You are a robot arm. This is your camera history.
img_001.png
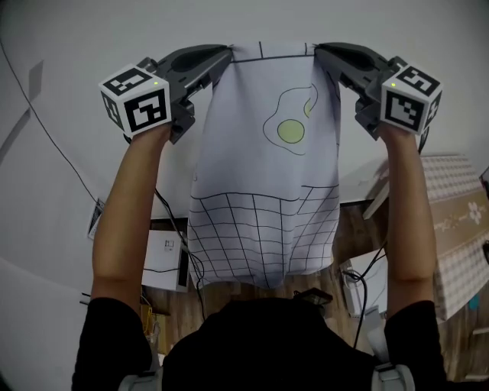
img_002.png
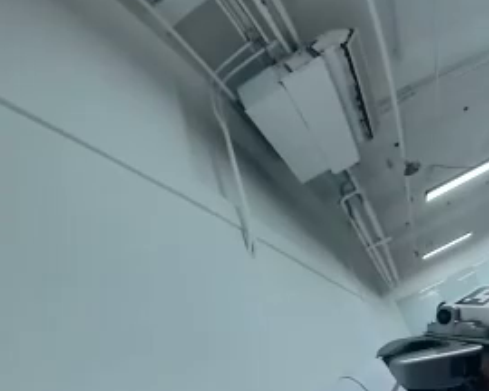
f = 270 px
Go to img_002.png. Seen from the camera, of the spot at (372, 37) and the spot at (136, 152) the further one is the spot at (372, 37).
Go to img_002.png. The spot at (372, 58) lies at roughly 233 cm from the camera.
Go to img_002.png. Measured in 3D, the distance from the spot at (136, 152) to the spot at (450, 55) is 309 cm.
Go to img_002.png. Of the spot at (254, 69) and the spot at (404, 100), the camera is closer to the spot at (254, 69).
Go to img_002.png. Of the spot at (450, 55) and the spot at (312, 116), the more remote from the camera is the spot at (450, 55).
